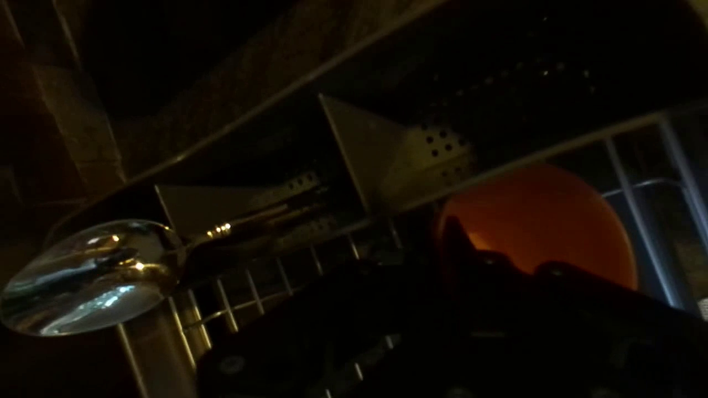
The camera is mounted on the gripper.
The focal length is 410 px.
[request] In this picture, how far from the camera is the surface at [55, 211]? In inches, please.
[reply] It's 13.3 inches away.
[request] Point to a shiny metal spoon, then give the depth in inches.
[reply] [93, 282], 6.2 inches
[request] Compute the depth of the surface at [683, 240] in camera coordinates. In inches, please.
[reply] Approximately 7.9 inches.
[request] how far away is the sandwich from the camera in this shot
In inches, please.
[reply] This photo doesn't show any sandwich.
